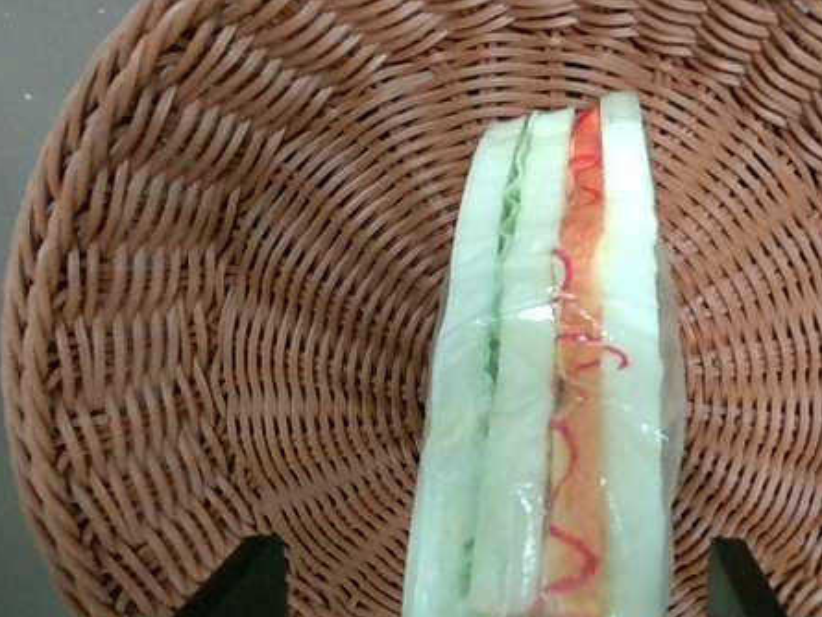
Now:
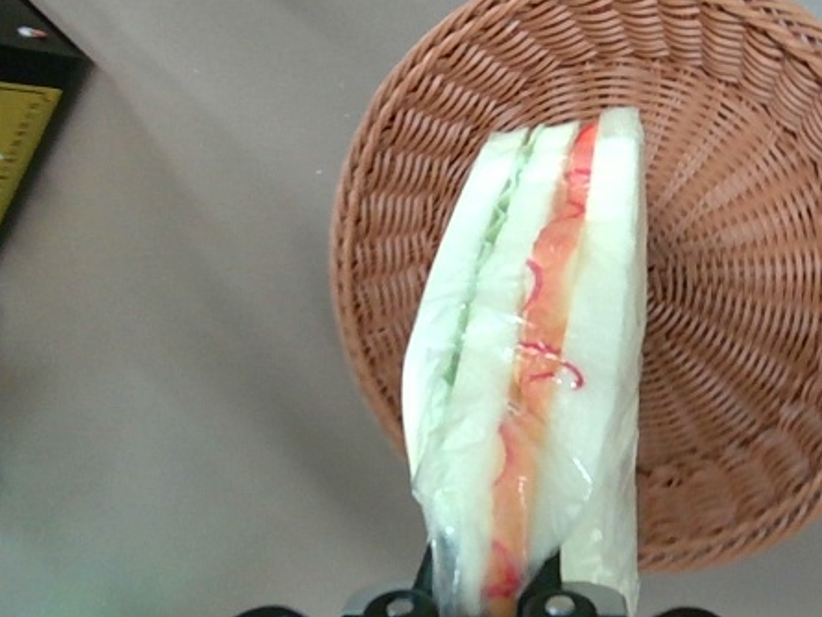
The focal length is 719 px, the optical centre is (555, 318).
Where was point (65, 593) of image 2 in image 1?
out of view
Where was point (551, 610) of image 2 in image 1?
on the gripper
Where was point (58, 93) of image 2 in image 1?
out of view
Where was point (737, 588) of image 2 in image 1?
out of view
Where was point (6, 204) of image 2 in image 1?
out of view
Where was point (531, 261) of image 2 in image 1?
moved
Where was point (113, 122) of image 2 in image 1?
out of view
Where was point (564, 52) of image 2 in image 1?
[526, 4]
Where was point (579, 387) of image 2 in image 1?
moved
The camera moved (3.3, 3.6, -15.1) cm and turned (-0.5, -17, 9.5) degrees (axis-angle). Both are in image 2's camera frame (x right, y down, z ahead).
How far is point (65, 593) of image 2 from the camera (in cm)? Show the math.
Match in image 1: out of view, so can't triangulate
Depth ≈ 57.1 cm
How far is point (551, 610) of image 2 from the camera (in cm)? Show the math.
Match in image 1: it moves with the camera, so can't triangulate
Depth ≈ 11.4 cm
